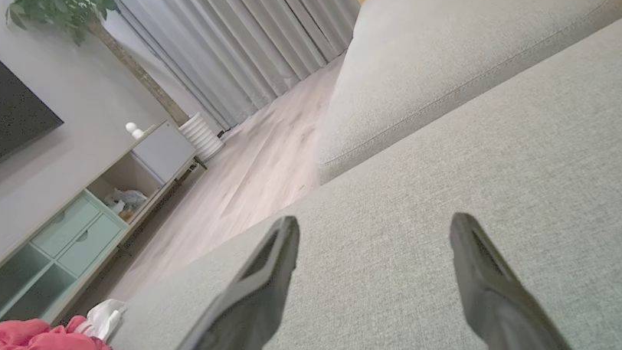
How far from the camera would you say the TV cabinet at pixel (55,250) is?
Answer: 204.8 cm
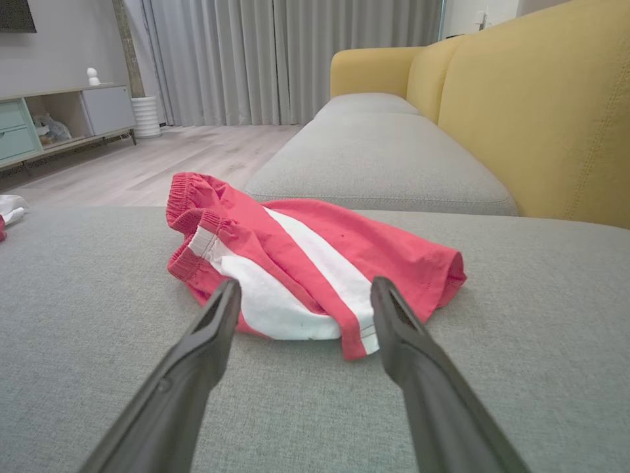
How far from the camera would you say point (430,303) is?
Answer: 23.9 cm
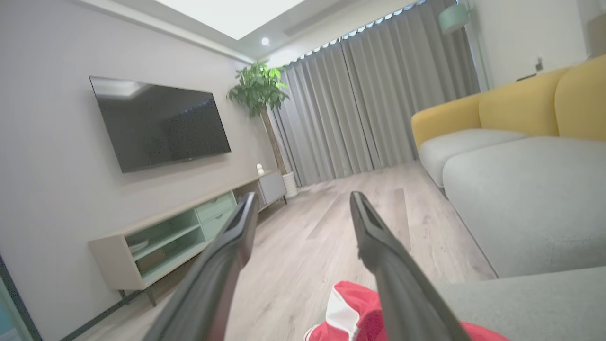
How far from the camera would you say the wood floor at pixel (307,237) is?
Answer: 177.7 cm
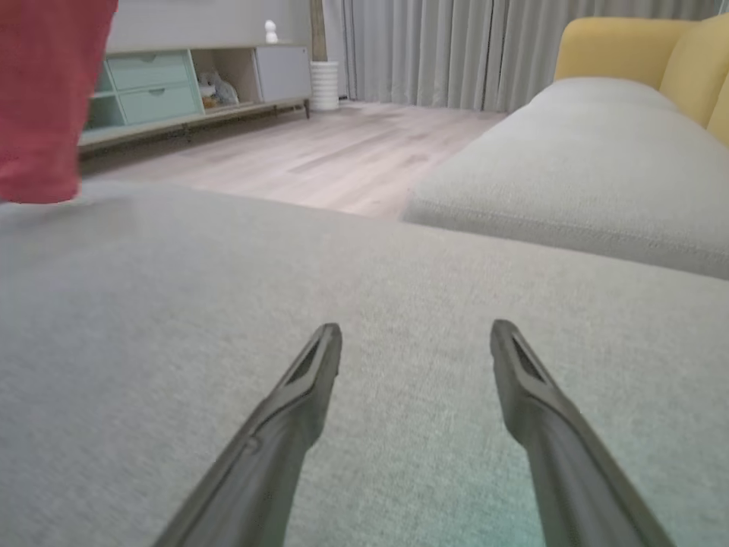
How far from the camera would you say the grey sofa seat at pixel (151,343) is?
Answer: 20.5 cm
